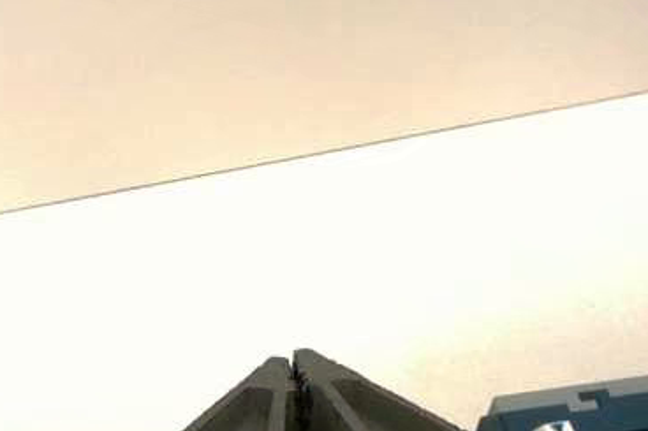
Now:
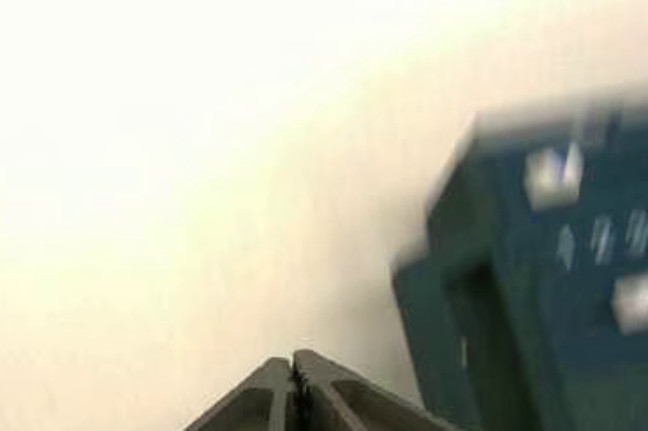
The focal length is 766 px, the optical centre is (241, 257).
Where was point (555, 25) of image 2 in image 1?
[561, 335]
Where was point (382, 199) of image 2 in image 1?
out of view
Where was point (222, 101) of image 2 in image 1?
hidden
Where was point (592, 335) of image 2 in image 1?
out of view
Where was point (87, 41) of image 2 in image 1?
[190, 339]
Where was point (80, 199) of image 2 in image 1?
out of view
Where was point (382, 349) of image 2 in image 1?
out of view
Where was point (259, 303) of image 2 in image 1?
out of view
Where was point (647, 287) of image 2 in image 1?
out of view
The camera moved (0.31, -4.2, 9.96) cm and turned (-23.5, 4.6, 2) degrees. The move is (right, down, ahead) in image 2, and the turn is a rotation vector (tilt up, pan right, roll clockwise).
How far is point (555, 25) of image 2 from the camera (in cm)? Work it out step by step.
Same point in image 1: (561, 335)
Lens distortion: small
Corrected for the turn = (561, 335) rotated by (23.5, -4.6, -2) degrees = (500, 4)
Shift in x = 500 - 555 = -55 px
Pixels from centre = 500 - 241 = 259 px
Depth = (focal length · move right - pixels from centre · move ahead) / shift = (766 · 0.31 - 259 · 9.96) / (-55) = (237.46 - 2579.64) / (-55) = -2342.18 / (-55) = 42.6 cm
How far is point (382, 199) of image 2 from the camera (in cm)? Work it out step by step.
Same point in image 1: out of view, so can't triangulate
Depth by eye ≈ 39.4 cm
